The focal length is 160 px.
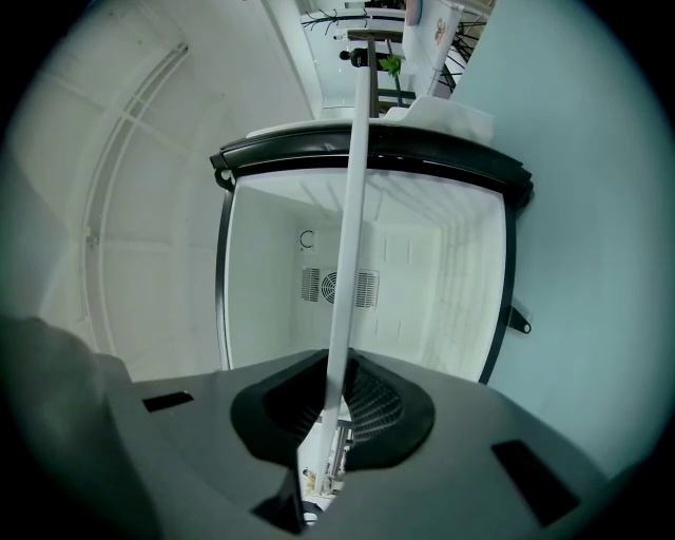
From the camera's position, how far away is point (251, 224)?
245 millimetres

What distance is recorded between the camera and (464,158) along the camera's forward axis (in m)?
0.135

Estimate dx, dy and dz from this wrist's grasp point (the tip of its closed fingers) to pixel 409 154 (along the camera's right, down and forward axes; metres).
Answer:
(0.087, -0.184, 0.042)

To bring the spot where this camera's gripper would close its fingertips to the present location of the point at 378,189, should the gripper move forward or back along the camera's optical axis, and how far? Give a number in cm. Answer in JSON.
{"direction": "forward", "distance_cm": 10.6}

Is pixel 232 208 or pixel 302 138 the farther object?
pixel 232 208

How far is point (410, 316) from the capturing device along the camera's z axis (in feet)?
1.207

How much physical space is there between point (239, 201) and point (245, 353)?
26.0 cm

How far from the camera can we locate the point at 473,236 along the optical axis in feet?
0.727

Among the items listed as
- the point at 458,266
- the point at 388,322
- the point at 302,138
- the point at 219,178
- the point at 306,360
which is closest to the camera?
the point at 306,360

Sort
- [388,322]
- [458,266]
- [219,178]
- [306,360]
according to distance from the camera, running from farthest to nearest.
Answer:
1. [388,322]
2. [458,266]
3. [219,178]
4. [306,360]

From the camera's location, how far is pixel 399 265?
1.217 feet

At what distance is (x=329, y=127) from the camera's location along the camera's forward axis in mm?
144

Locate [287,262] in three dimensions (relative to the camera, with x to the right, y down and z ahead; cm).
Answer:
(-12.5, -1.9, 37.6)

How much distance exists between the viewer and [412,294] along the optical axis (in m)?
0.366

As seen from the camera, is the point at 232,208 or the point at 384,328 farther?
the point at 384,328

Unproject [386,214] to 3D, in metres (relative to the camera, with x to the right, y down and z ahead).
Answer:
(0.097, -0.113, 0.308)

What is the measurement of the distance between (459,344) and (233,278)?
39.9cm

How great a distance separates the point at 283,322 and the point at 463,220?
447mm

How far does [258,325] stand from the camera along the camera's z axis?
284mm

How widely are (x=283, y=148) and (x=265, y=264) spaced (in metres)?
0.207

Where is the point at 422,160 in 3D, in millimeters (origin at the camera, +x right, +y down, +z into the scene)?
(99, -130, 154)

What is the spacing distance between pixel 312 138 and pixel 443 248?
336 millimetres

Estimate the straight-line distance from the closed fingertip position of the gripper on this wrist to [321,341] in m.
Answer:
0.325

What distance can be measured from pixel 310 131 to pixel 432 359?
0.471 meters

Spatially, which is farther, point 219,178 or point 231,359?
point 231,359

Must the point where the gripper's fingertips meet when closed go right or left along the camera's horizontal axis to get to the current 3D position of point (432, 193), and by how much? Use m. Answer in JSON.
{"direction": "right", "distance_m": 0.141}

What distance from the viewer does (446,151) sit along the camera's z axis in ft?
0.446
